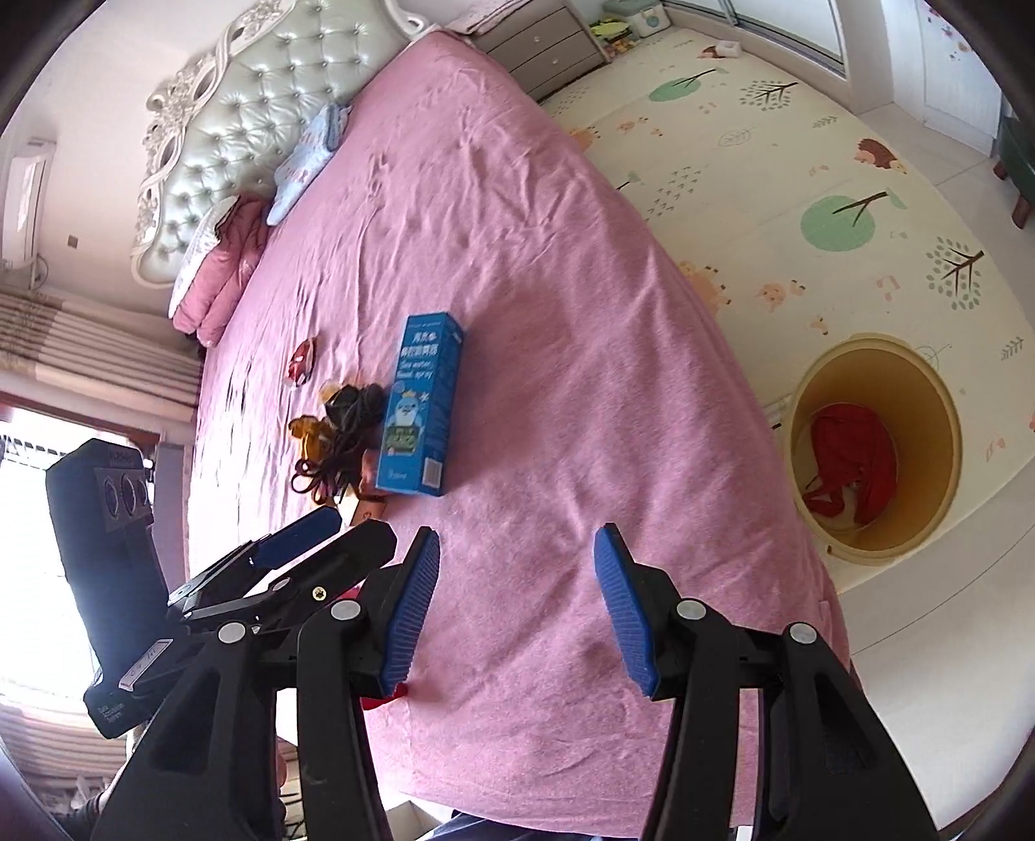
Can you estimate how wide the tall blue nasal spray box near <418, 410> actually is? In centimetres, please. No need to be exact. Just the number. 6
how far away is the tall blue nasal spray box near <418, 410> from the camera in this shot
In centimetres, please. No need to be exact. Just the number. 35
